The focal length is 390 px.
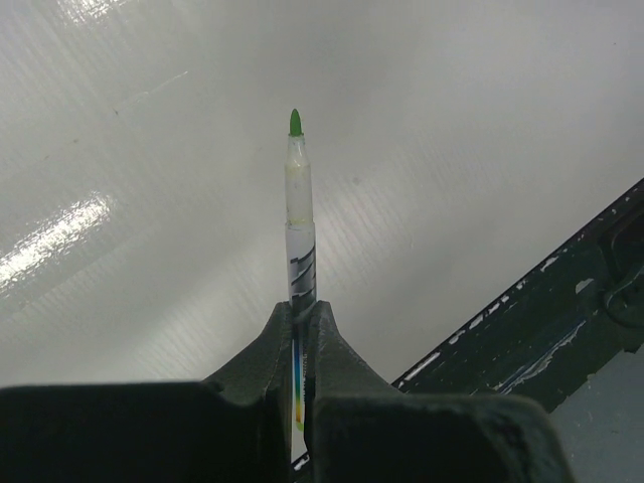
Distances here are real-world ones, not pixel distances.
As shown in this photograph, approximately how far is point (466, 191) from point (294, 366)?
0.182 metres

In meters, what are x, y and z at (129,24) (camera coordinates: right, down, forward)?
(-0.086, -0.095, 0.168)

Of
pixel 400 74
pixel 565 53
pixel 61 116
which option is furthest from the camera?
pixel 565 53

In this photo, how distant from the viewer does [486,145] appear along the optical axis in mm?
241

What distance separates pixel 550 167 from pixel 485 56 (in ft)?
0.290

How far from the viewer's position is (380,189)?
0.732 feet

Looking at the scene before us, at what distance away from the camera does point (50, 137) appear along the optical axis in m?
0.167

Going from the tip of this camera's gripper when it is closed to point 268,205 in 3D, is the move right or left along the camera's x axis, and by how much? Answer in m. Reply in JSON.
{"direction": "left", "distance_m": 0.022}

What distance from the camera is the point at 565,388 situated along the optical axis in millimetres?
303

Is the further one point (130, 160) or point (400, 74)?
point (400, 74)

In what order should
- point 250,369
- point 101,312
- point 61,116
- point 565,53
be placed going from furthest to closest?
1. point 565,53
2. point 101,312
3. point 61,116
4. point 250,369

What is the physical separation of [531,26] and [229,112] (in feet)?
0.622

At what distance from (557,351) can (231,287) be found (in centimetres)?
24.7

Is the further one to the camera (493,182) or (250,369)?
(493,182)

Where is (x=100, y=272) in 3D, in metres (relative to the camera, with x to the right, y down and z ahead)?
(-0.107, 0.013, 0.184)

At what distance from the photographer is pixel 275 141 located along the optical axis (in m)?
0.198

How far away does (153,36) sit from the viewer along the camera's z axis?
17.1cm

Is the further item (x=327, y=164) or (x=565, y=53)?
(x=565, y=53)

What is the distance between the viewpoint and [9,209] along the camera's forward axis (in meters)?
0.167

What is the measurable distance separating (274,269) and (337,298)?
0.139 feet

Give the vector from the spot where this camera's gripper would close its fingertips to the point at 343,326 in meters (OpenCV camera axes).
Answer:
(0.018, 0.024, 0.084)

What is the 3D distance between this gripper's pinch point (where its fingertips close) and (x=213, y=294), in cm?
7.5

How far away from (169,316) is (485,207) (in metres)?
0.198

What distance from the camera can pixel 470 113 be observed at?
0.232 m

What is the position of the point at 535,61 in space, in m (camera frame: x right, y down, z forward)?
(0.130, -0.114, 0.240)

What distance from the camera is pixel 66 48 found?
16.2 cm

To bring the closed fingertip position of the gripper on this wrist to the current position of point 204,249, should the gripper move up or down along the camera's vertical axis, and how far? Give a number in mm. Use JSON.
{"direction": "up", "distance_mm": 23}
